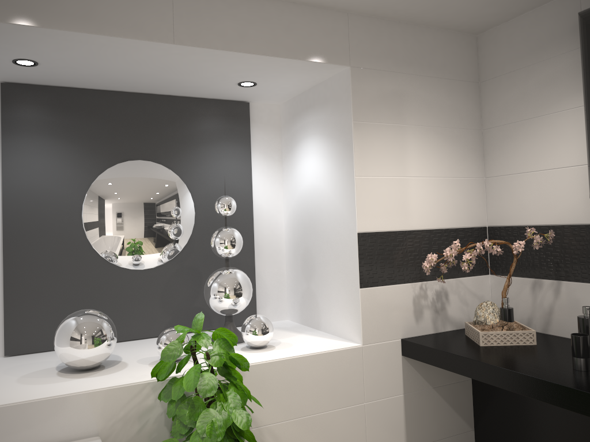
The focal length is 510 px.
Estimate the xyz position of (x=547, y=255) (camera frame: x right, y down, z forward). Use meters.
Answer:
(1.29, 0.26, 2.60)

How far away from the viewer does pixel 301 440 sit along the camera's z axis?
2348mm

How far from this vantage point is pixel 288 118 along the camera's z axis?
3228 millimetres

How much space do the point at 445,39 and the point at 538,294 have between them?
1.48 metres

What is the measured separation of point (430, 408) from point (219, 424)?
1.36 meters

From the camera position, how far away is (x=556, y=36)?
2541 millimetres

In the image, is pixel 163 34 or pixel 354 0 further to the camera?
pixel 354 0

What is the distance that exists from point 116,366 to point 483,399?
1908 millimetres

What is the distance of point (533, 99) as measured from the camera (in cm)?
267

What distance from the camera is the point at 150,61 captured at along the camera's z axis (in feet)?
7.87

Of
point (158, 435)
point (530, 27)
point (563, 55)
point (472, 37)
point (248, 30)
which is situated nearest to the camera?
point (158, 435)

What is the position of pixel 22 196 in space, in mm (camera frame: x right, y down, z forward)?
(-1400, -40, 2620)

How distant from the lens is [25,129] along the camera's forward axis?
264cm

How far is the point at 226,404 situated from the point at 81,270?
1290 mm

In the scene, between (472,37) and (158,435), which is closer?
(158,435)

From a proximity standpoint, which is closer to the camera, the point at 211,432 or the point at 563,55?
the point at 211,432

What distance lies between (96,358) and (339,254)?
49.9 inches

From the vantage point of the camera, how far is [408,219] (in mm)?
2695

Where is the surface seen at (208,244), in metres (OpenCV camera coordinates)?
(-0.52, 0.24, 3.05)

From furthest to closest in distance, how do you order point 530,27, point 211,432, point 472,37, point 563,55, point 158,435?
1. point 472,37
2. point 530,27
3. point 563,55
4. point 158,435
5. point 211,432

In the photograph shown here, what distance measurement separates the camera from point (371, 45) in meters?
2.65

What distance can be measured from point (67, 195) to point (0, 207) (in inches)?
12.5

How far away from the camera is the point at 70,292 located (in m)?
2.70
